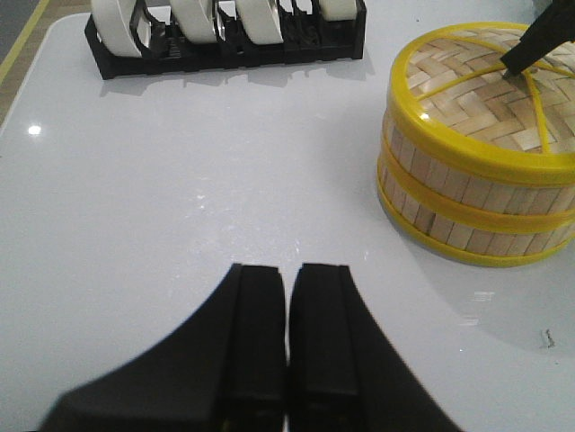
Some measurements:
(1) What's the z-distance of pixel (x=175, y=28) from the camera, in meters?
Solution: 0.712
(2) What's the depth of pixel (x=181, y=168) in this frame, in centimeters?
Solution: 54.1
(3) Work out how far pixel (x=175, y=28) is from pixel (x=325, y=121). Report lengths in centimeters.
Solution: 31.0
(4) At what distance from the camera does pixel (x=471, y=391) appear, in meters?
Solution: 0.358
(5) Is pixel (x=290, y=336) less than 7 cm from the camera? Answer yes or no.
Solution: no
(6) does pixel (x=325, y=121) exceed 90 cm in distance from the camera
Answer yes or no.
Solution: no
